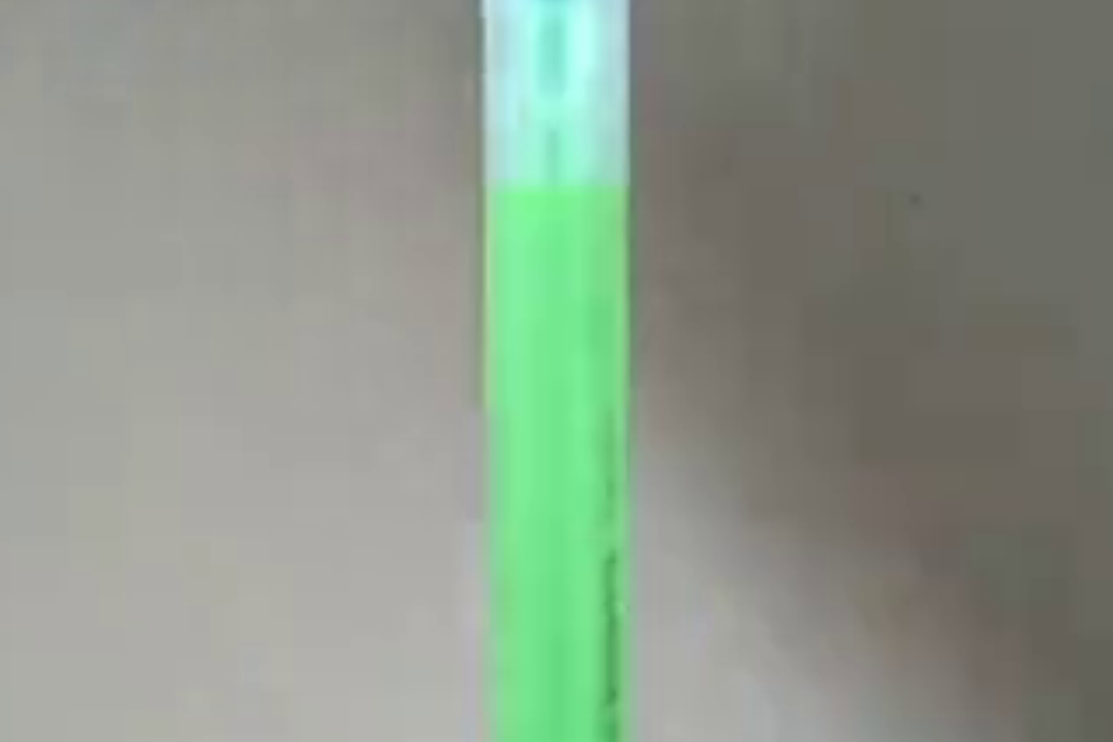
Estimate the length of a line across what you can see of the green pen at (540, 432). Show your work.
Real span ~ 1.5 cm
Edge pixels: (487, 433), (627, 431)
Apparent span = sqrt((627 - 487)**2 + (433 - 431)**2) = 140 px
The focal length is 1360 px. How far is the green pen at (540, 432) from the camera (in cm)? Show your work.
Distance from the camera = focal length * real span / apparent span = 1360 * 1.5 / 140 = 14.6 cm
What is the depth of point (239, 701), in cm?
41.5
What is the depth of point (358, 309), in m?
0.403
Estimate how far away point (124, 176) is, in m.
0.406
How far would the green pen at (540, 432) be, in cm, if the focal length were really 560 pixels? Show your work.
Distance from the camera = focal length * real span / apparent span = 560 * 1.5 / 140 = 6.0 cm
